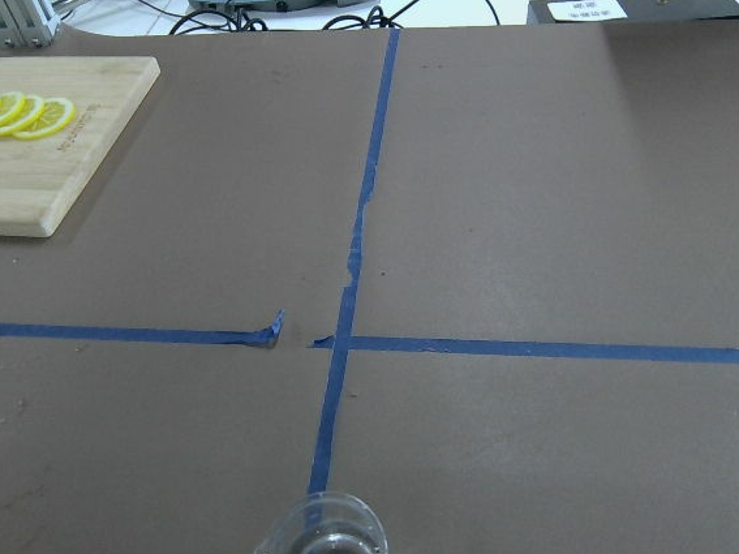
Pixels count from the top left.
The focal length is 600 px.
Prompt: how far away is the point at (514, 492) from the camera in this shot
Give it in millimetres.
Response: 306 mm

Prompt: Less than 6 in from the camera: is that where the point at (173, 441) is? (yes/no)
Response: no

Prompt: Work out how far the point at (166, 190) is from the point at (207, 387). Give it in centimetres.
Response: 19.8 cm

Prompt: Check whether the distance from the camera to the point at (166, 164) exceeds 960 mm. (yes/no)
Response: no

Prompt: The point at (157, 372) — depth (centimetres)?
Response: 37.2 cm

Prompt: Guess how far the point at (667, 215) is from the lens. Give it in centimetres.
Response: 42.7 cm

